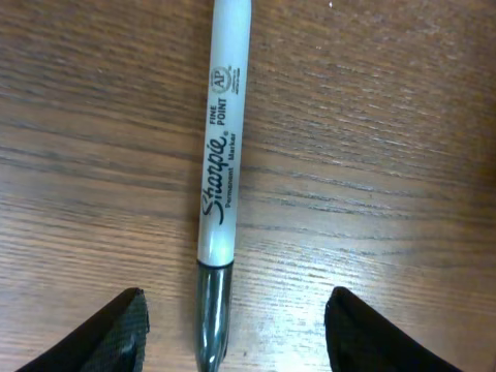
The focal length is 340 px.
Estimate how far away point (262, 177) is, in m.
0.12
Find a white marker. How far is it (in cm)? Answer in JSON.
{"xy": [231, 22], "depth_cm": 9.5}
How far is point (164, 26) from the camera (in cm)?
9.9
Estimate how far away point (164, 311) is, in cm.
12.5
